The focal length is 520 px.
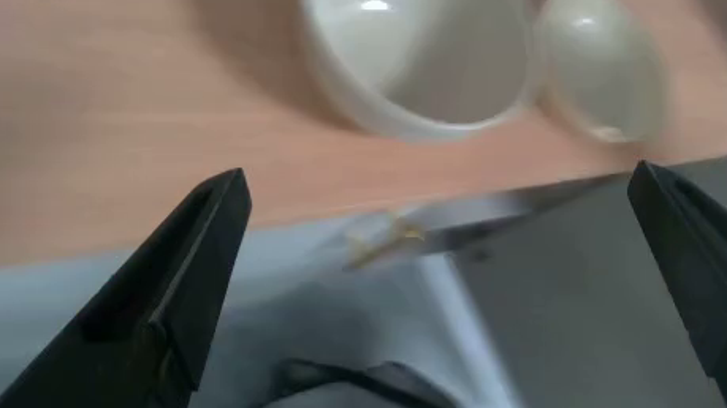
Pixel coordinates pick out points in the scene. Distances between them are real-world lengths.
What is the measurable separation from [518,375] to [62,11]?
100.4 centimetres

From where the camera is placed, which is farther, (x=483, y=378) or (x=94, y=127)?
(x=483, y=378)

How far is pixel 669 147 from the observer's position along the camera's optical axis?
0.392m

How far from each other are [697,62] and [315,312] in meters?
0.778

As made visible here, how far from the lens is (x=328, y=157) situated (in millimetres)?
257

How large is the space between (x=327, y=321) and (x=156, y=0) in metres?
0.844

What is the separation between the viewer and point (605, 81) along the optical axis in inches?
14.61

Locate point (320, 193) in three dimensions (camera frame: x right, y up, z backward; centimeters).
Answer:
(-2.0, 0.5, -25.1)

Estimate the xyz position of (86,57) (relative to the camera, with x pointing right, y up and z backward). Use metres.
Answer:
(-0.115, 0.061, -0.223)

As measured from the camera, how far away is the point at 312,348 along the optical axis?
1001 millimetres

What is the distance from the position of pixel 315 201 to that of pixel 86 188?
0.095 m

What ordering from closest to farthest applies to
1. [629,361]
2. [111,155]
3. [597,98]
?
[111,155]
[597,98]
[629,361]

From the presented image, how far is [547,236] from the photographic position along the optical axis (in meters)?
0.829

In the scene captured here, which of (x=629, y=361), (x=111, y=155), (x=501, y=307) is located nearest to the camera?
(x=111, y=155)

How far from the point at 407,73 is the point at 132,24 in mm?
142

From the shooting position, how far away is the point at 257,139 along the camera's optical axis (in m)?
0.243

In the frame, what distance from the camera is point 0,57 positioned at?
21.0cm

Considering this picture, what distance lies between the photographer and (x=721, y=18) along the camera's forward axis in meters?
0.497

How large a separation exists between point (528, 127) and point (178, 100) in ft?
0.692

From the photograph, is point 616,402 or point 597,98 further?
point 616,402

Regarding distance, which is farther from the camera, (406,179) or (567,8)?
(567,8)

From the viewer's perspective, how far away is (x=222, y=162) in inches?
9.16

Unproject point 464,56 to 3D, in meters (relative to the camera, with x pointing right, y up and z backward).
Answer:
(0.060, 0.088, -0.301)
